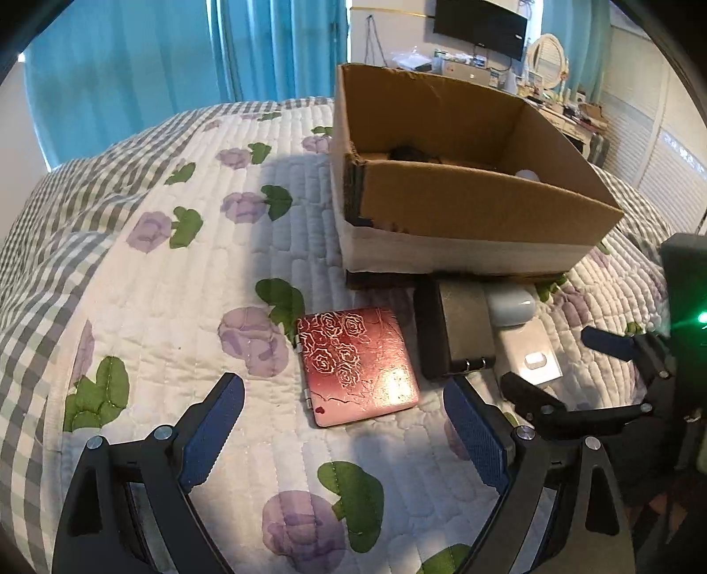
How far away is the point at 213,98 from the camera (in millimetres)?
1316

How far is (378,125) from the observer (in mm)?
241

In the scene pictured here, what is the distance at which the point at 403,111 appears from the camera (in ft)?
0.740

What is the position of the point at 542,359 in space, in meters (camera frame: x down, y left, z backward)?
(0.042, -0.145, -0.155)

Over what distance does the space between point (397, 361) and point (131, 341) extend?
15.3 cm

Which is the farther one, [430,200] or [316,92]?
[316,92]

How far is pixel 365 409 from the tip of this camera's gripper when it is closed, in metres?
0.032

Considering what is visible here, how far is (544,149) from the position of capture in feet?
0.621

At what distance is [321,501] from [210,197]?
0.772ft

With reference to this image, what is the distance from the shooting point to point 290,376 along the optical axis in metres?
0.151

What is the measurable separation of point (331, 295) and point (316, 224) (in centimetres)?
6.6

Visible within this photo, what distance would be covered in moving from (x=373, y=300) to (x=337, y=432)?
96mm

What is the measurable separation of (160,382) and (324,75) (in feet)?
7.081

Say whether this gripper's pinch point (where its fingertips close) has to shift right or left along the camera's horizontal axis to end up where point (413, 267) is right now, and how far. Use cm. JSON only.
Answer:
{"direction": "right", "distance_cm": 4.4}

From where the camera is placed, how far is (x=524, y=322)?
168 millimetres

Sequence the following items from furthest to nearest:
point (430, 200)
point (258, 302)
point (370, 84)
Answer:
1. point (370, 84)
2. point (258, 302)
3. point (430, 200)

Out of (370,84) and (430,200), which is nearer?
(430,200)

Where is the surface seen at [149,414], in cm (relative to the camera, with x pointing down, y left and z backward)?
(5.1, 8.8, -9.3)

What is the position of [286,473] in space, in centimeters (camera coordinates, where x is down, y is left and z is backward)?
(8.5, 2.8, -11.3)

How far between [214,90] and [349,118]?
1.884m

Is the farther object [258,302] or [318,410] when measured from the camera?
[258,302]

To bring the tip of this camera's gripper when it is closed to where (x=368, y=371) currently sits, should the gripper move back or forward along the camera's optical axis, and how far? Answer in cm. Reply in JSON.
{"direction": "forward", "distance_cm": 2.7}

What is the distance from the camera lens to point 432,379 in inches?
6.54

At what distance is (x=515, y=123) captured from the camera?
0.719ft

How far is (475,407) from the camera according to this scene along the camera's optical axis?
82 millimetres

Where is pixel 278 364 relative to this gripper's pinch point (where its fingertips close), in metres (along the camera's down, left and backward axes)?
(0.002, 0.037, -0.021)

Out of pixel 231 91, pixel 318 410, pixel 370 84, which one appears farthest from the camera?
pixel 231 91
